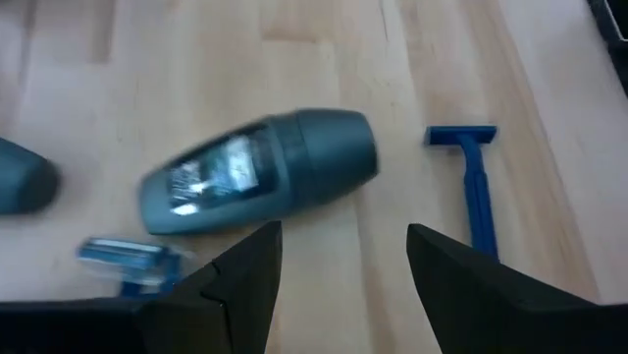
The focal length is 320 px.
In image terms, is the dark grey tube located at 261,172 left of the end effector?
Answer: Yes.
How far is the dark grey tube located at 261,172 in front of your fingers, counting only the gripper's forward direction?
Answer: Estimated 0.9 inches.
